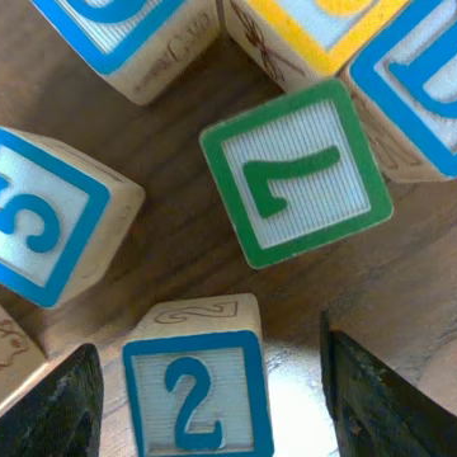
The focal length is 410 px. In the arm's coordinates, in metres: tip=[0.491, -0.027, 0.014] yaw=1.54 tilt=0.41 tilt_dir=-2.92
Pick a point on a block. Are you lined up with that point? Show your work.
Block: pixel (191, 351)
Going straight down, the gripper lands at: (202, 377)
Error right in the picture ~ -0.001 m
Error up in the picture ~ 0.009 m
Picture right, in the arm's axes = (cos(yaw), sin(yaw)) = (cos(1.54), sin(1.54)) = (0.031, 1.000)
Picture up, in the arm's axes = (-sin(yaw), cos(yaw)) = (-1.000, 0.031)
Move = error right * picture right + error up * picture up = -0.001 * (0.031, 1.000) + 0.009 * (-1.000, 0.031) = (-0.009, -0.001) m
New position = tip + move = (0.491, -0.027) + (-0.009, -0.001) = (0.482, -0.028) m
Distance to move = sqrt((-0.009)**2 + (-0.001)**2) = 0.009 m
Lined up (within 0.02 m)? 0.009 < 0.02, so yes
